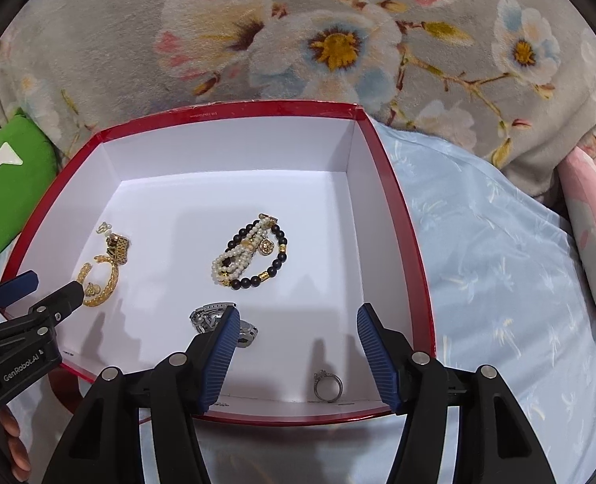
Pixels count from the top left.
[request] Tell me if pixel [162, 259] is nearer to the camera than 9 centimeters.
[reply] no
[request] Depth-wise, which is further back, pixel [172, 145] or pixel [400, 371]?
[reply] Between pixel [172, 145] and pixel [400, 371], the one lying at greater depth is pixel [172, 145].
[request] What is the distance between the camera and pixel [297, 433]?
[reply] Pixel [297, 433] appears at a camera distance of 12.8 centimeters.
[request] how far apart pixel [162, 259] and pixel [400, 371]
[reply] Pixel [400, 371] lies at a distance from pixel [162, 259] of about 22.2 centimeters.
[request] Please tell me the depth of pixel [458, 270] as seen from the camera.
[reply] Pixel [458, 270] has a depth from the camera of 22.5 centimeters.
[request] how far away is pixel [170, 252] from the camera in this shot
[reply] From where the picture was taken, pixel [170, 252] is about 21.9 centimeters away.
